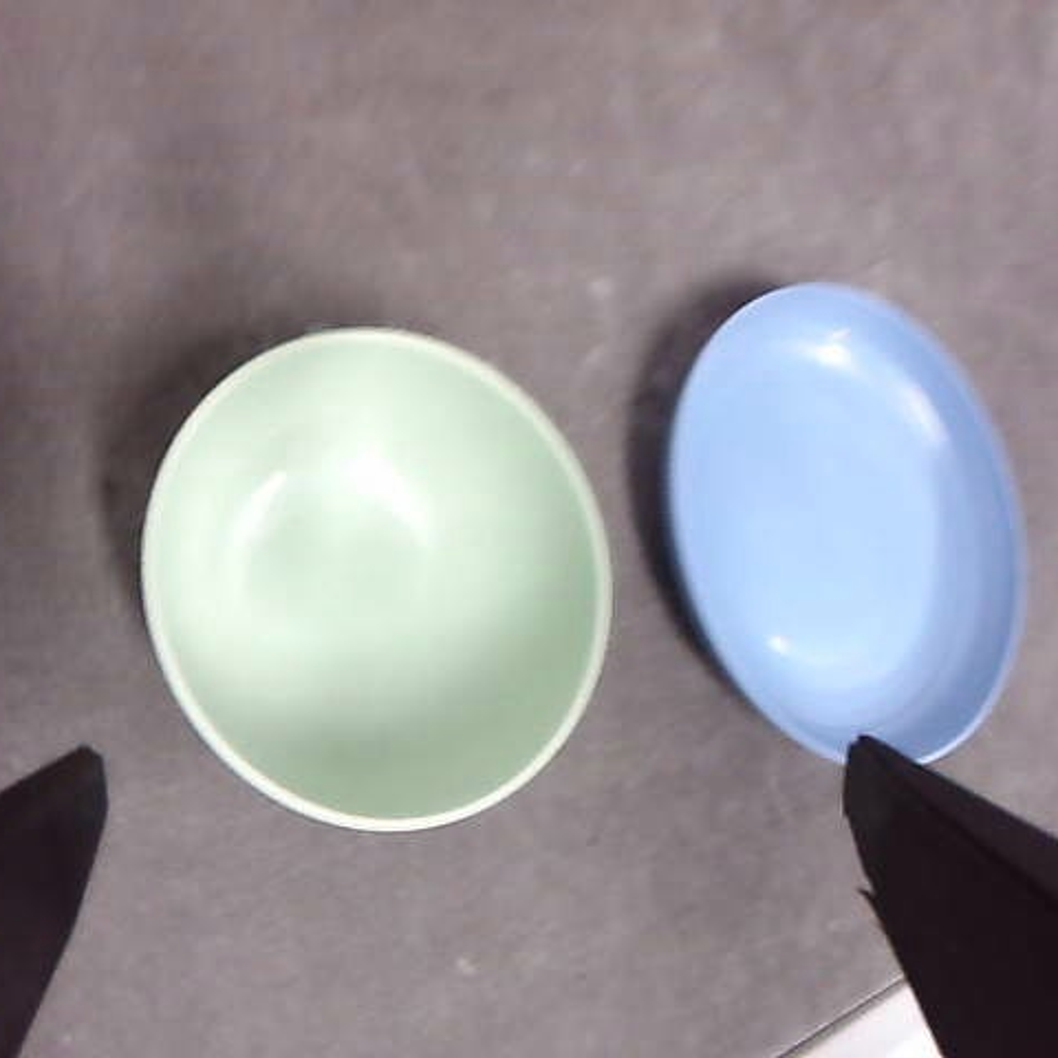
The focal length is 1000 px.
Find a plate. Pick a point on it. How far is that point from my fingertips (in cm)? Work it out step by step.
Where the fingertips would meet: pixel (487, 770), depth ≈ 12.3 cm
Plate: pixel (845, 519), depth ≈ 43.6 cm
Forward = object depth - fingertip depth = 43.6 - 12.3 = 31.3 cm
Right of the fingertips ≈ 15.8 cm
Down from the fingertips ≈ -3.5 cm
Distance = √(forward² + right² + down²) = √(31.3² + 15.8² + (-3.5)²) = 35.2 cm
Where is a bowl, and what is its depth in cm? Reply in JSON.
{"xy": [378, 578], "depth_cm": 31.9}
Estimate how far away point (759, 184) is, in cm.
45.1
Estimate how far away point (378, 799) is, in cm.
26.7
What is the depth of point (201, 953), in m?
0.28
